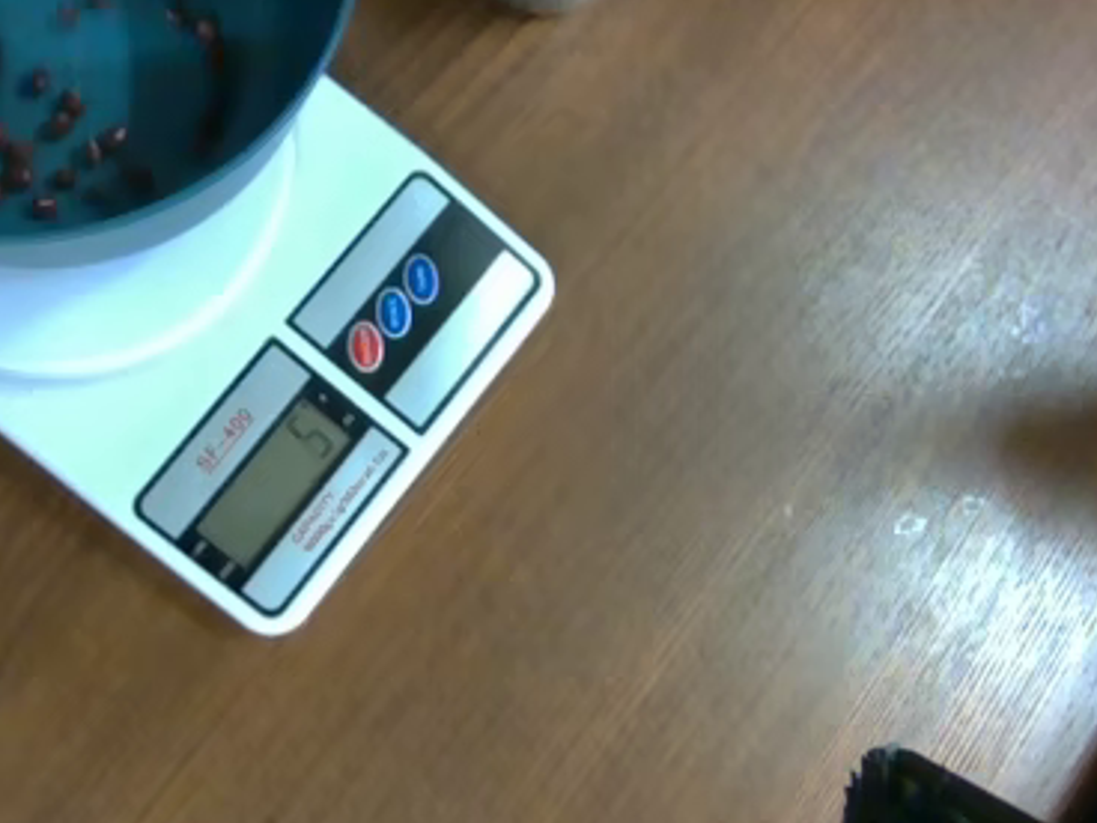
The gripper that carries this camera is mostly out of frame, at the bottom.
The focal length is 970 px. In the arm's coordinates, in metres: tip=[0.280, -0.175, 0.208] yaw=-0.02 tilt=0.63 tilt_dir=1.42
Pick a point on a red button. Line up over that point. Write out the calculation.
Red button: at (365, 335)
Going straight down, the gripper lands at: (345, 674)
Offset right in the image ≈ 0.004 m
Offset up in the image ≈ 0.105 m
Image right, in the arm's axes = (cos(yaw), sin(yaw)) = (cos(-0.02), sin(-0.02)) = (1.000, -0.020)
Image up, in the arm's axes = (-sin(yaw), cos(yaw)) = (0.020, 1.000)
Move = offset right · image right + offset up · image up = 0.004 · (1.000, -0.020) + 0.105 · (0.020, 1.000) = (0.006, 0.105) m
New position = tip + move = (0.280, -0.175) + (0.006, 0.105) = (0.286, -0.070) m
Distance to move = √(0.006² + 0.105²) = 0.105 m
Lined up before the move (within 0.02 m)? 0.105 ≥ 0.02, so no
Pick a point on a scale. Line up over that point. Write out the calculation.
Scale: at (239, 374)
Going straight down, the gripper lands at: (345, 674)
Offset right in the image ≈ -0.035 m
Offset up in the image ≈ 0.090 m
Image right, in the arm's axes = (cos(yaw), sin(yaw)) = (cos(-0.02), sin(-0.02)) = (1.000, -0.020)
Image up, in the arm's axes = (-sin(yaw), cos(yaw)) = (0.020, 1.000)
Move = offset right · image right + offset up · image up = -0.035 · (1.000, -0.020) + 0.090 · (0.020, 1.000) = (-0.033, 0.091) m
New position = tip + move = (0.280, -0.175) + (-0.033, 0.091) = (0.247, -0.084) m
Distance to move = √((-0.033)² + 0.091²) = 0.097 m
Lined up before the move (within 0.02 m)? 0.097 ≥ 0.02, so no
